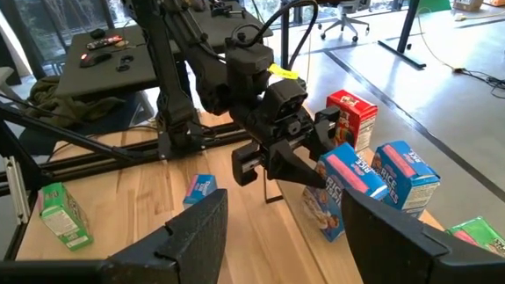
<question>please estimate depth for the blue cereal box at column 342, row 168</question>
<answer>Close to 30.8 centimeters.</answer>
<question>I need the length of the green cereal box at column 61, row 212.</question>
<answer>I'd say 13.7 centimeters.</answer>
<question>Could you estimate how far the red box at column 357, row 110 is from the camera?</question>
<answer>Around 44.8 centimeters.</answer>
